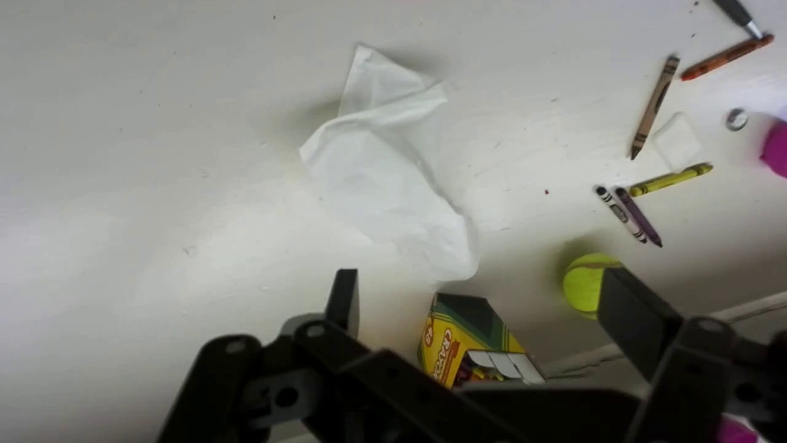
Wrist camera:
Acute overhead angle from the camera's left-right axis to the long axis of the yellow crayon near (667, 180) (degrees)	15 deg
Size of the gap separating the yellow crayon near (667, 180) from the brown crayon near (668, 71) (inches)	1.2 inches
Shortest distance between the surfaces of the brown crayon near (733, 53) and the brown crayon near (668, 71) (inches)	0.5 inches
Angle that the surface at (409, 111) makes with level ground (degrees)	8 deg
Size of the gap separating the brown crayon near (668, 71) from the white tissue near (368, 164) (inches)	6.8 inches
